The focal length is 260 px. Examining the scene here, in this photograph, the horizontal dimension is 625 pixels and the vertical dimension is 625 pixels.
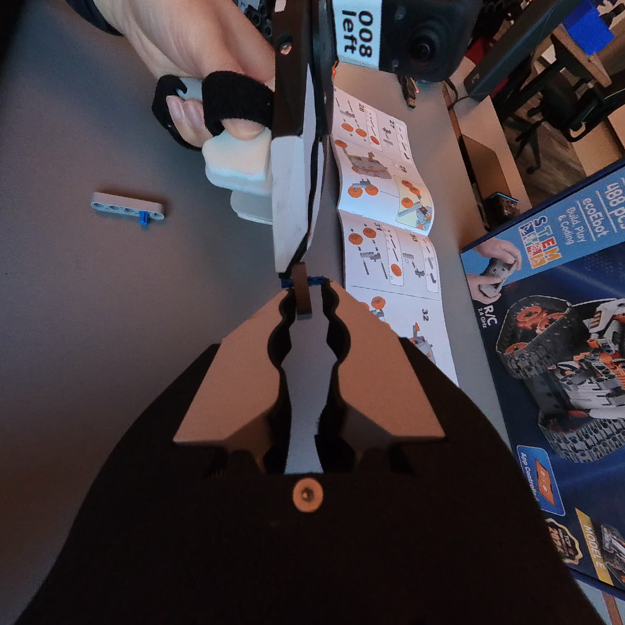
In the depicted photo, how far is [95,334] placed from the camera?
148mm

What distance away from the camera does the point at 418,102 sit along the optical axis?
40.7cm

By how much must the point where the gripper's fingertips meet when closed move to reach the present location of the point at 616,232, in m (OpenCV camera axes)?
(0.243, -0.050, 0.056)

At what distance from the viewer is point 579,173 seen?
337.4 centimetres

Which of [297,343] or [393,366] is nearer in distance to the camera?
[393,366]

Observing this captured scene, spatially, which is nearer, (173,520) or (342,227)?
(173,520)

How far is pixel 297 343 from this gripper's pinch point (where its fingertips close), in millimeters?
61

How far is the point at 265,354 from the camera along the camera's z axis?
0.089 m

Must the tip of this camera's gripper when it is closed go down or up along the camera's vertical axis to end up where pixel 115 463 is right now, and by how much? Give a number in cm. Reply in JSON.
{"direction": "down", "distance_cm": 4.7}

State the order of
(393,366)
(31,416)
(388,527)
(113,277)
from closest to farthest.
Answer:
(388,527)
(393,366)
(31,416)
(113,277)

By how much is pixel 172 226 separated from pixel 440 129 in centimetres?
44.3

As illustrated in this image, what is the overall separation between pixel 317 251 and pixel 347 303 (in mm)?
130

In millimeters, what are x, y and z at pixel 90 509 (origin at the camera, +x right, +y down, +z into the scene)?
(-44, 39, 52)

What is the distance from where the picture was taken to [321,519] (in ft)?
0.154

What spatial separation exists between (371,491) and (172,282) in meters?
0.171

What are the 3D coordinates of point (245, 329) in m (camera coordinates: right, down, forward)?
(-0.026, 0.007, 0.101)

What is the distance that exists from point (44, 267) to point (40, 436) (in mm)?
90

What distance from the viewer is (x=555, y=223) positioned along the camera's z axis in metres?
0.245

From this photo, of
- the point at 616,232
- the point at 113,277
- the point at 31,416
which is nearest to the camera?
the point at 31,416

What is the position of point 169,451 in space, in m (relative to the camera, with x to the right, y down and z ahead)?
(-0.033, 0.032, 0.061)

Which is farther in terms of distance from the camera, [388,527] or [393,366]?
[393,366]

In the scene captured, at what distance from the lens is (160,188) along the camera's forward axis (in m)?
0.190

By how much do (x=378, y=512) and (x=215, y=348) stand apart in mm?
69

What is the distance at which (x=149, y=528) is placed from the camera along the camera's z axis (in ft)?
0.150

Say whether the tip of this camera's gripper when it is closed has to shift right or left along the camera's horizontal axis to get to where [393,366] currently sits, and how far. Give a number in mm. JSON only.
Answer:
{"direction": "right", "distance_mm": 28}

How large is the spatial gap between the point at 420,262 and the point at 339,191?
114mm

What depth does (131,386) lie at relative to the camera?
14.9 centimetres
